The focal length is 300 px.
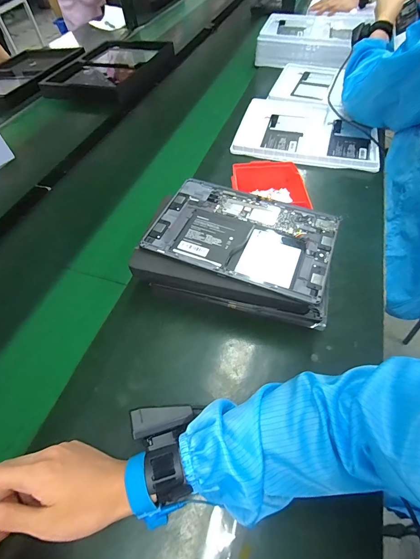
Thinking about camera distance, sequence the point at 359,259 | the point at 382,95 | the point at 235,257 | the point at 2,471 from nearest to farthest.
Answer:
the point at 2,471, the point at 235,257, the point at 359,259, the point at 382,95

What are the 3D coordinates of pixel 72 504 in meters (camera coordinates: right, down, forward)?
(-0.122, 0.200, 0.270)

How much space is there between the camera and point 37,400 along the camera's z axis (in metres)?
0.427

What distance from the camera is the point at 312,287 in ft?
1.251

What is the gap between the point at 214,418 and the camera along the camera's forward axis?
0.307 metres

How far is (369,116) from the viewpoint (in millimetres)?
672

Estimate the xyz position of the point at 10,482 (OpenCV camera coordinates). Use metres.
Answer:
(-0.173, 0.177, 0.266)

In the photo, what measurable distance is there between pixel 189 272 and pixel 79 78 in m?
1.007

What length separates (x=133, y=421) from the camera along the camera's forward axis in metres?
0.326

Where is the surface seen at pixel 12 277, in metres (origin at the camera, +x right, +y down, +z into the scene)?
(-0.397, -0.003, 0.608)

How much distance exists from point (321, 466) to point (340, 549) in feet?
0.304

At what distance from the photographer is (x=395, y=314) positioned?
849 mm

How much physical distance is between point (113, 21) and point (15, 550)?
212.3 cm

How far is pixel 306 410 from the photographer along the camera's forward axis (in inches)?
11.96

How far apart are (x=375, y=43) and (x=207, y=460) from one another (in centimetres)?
93.4

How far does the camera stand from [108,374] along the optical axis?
0.408m

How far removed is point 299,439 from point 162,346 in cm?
21.3

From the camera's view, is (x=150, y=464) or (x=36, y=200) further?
(x=36, y=200)

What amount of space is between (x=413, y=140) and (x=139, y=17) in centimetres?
169.1

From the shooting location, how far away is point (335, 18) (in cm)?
112.3

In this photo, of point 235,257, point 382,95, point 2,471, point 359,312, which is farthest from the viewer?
point 382,95

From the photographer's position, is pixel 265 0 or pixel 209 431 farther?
pixel 265 0
